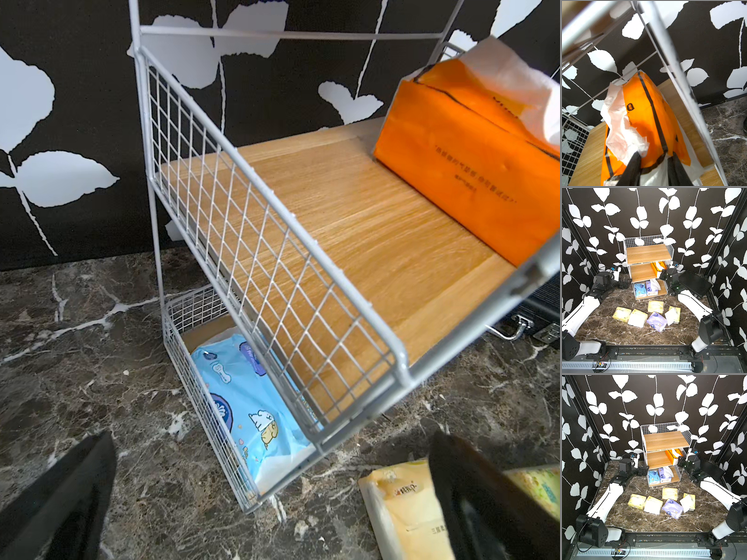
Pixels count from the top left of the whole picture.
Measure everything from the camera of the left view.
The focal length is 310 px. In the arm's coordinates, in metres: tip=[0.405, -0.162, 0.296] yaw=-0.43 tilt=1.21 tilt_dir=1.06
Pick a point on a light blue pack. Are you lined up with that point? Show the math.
Light blue pack: pixel (250, 402)
Where the gripper would land, going straight down: (214, 534)
Offset right in the picture: about 0.018 m
Offset up in the picture: about 0.093 m
Picture right, in the arm's axes = (cos(yaw), sin(yaw)) = (cos(-0.43), sin(-0.43)) = (0.909, -0.417)
Picture up, in the arm's axes = (-sin(yaw), cos(yaw)) = (0.417, 0.909)
Move = offset right * picture right + offset up * picture up = 0.018 * (0.909, -0.417) + 0.093 * (0.417, 0.909) = (0.055, 0.077) m
Goal = tip + move = (0.405, -0.162) + (0.055, 0.077) = (0.460, -0.085) m
Distance to move = sqrt(0.055^2 + 0.077^2) = 0.095 m
Lined up (within 0.02 m)? 0.095 >= 0.02, so no
